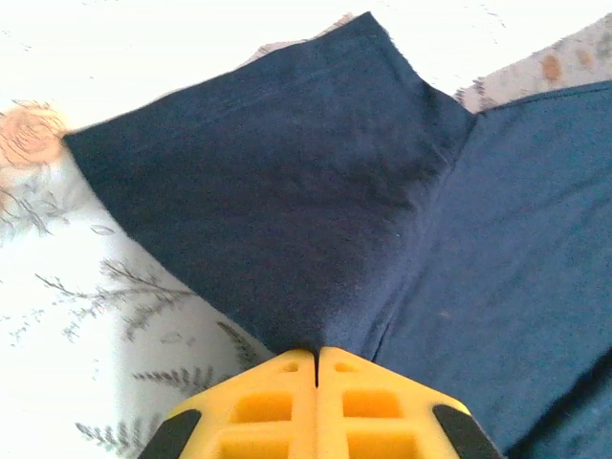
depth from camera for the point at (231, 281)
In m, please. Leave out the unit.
0.169
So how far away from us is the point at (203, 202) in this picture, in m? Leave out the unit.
0.182
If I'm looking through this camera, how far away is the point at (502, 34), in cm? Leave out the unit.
27.8
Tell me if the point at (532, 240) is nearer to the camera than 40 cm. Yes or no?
Yes.
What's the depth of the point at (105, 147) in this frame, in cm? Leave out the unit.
17.2
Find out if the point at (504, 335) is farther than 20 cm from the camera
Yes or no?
Yes.
